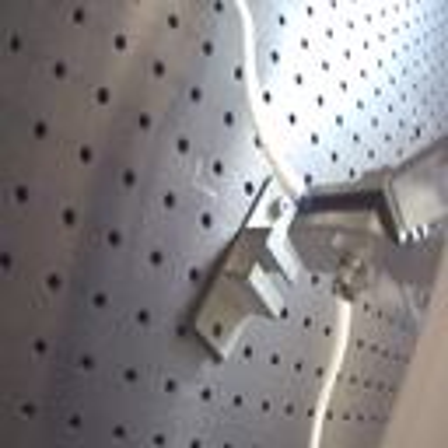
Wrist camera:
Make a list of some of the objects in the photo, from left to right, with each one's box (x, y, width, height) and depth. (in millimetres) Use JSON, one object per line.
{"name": "perforated metal panel", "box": [0, 0, 448, 448], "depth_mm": 183}
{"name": "metal bracket", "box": [192, 178, 109, 179], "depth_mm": 200}

